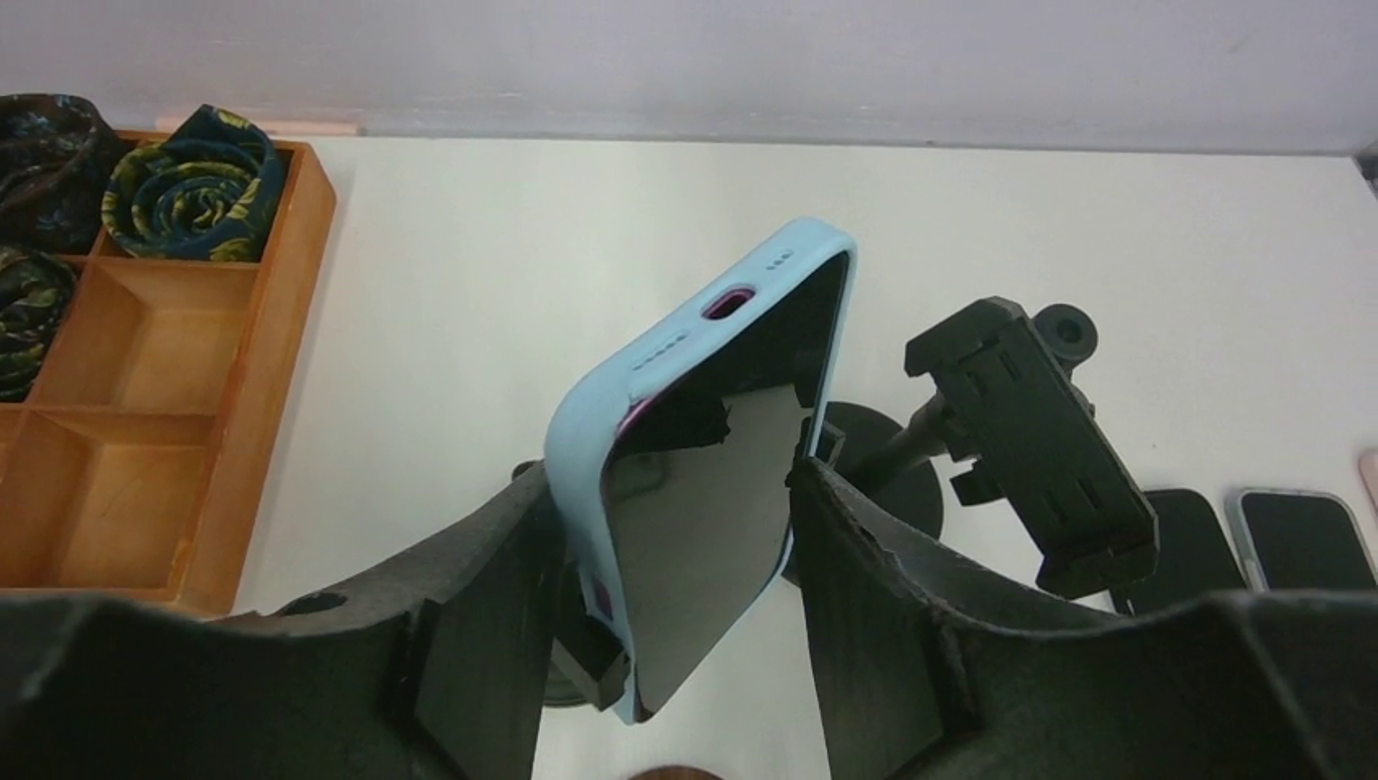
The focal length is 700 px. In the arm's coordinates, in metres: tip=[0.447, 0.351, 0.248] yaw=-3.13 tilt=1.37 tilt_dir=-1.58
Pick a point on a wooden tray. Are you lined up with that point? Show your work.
Wooden tray: at (140, 431)
Going straight down, the gripper lands at: (678, 471)
Gap right in the picture ≈ -0.255 m
Gap up in the picture ≈ 0.090 m
Picture right, in the arm's axes = (cos(yaw), sin(yaw)) = (cos(-3.13), sin(-3.13)) = (-1.000, -0.012)
Picture up, in the arm's axes = (-sin(yaw), cos(yaw)) = (0.012, -1.000)
Move = gap right · picture right + gap up · picture up = -0.255 · (-1.000, -0.012) + 0.090 · (0.012, -1.000) = (0.256, -0.087) m
Goal = tip + move = (0.447, 0.351) + (0.256, -0.087) = (0.703, 0.264) m
Distance to move = √(0.256² + (-0.087)²) = 0.270 m
Lined up (within 0.02 m)? 0.270 ≥ 0.02, so no
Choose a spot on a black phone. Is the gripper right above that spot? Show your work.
Black phone: at (1198, 569)
Going straight down, the gripper lands at: (678, 471)
Gap right in the picture ≈ 0.309 m
Gap up in the picture ≈ 0.039 m (measured in the arm's xy plane; from this camera angle, the point appears below the landing spot)
Picture right, in the arm's axes = (cos(yaw), sin(yaw)) = (cos(-3.13), sin(-3.13)) = (-1.000, -0.012)
Picture up, in the arm's axes = (-sin(yaw), cos(yaw)) = (0.012, -1.000)
Move = gap right · picture right + gap up · picture up = 0.309 · (-1.000, -0.012) + 0.039 · (0.012, -1.000) = (-0.309, -0.043) m
Goal = tip + move = (0.447, 0.351) + (-0.309, -0.043) = (0.138, 0.308) m
Distance to move = √((-0.309)² + (-0.043)²) = 0.312 m
Lined up (within 0.02 m)? 0.312 ≥ 0.02, so no
